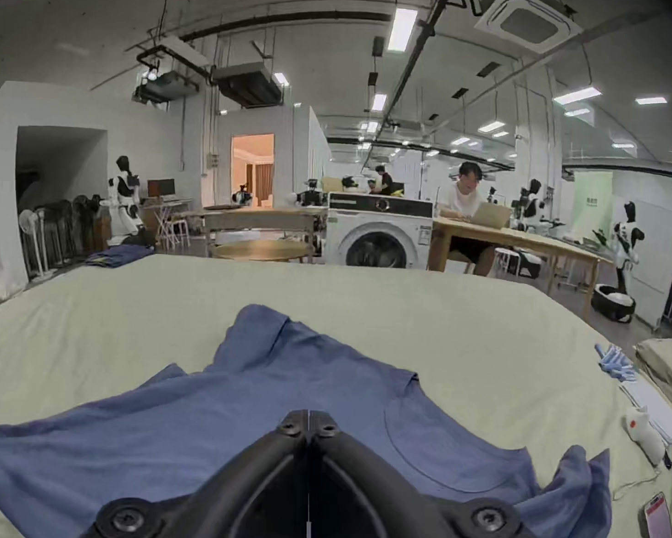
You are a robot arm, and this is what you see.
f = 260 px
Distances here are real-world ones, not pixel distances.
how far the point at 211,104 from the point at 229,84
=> about 4.1ft
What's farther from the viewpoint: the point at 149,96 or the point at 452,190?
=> the point at 149,96
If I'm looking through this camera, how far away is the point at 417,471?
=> about 0.7ft
